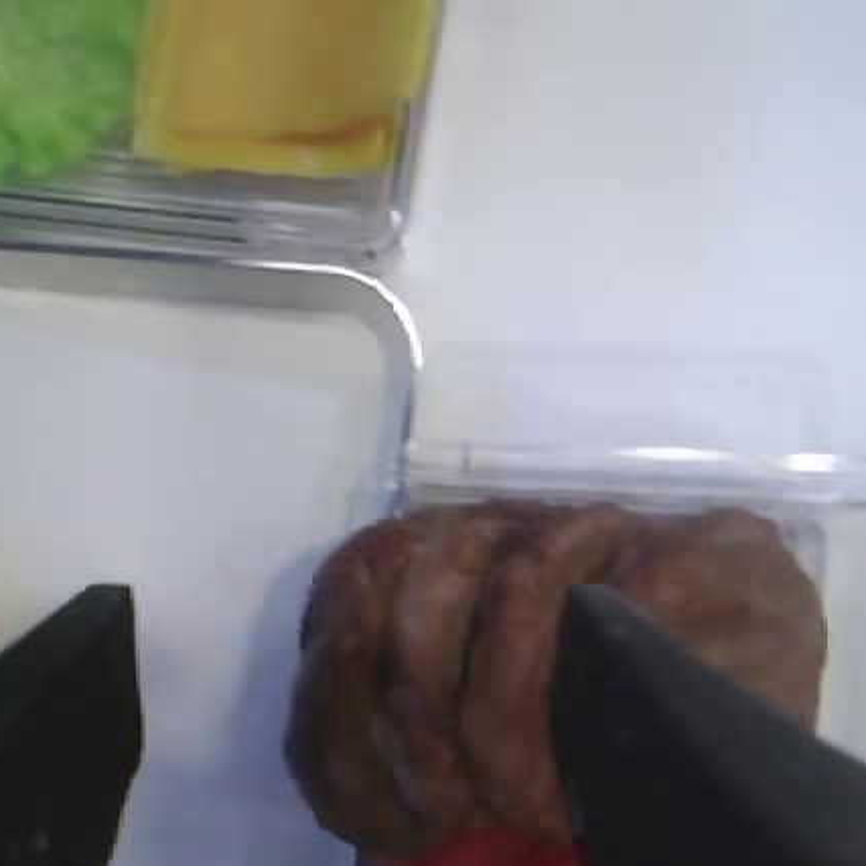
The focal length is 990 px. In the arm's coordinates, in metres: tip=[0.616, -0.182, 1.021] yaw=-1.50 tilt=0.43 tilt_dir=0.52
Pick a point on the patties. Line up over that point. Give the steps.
Patties: at (508, 650)
Where the gripper would land: (437, 564)
Error right in the image ≈ 0.017 m
Error up in the image ≈ -0.018 m
Image right, in the arm's axes = (cos(yaw), sin(yaw)) = (cos(-1.50), sin(-1.50)) = (0.071, -0.997)
Image up, in the arm's axes = (-sin(yaw), cos(yaw)) = (0.997, 0.071)
Move = error right × image right + error up × image up = 0.017 × (0.071, -0.997) + (-0.018) × (0.997, 0.071) = (-0.017, -0.018) m
Target = tip + move = (0.616, -0.182) + (-0.017, -0.018) = (0.599, -0.200) m
Distance to move = √((-0.017)² + (-0.018)²) = 0.025 m
Lined up to begin with (within 0.02 m)? 0.025 ≥ 0.02, so no
